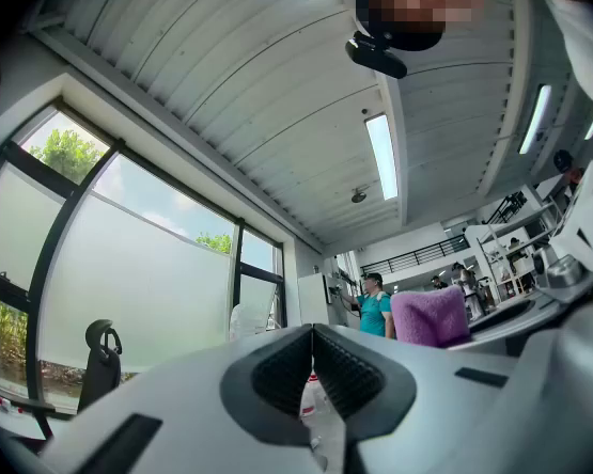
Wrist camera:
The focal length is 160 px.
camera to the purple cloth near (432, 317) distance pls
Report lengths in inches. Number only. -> 3.7
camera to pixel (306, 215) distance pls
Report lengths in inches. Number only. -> 107.2
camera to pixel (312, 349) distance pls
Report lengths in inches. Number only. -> 3.9
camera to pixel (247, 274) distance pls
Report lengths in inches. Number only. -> 78.2
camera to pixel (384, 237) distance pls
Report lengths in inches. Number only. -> 119.9
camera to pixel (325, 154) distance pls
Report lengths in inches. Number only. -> 69.0
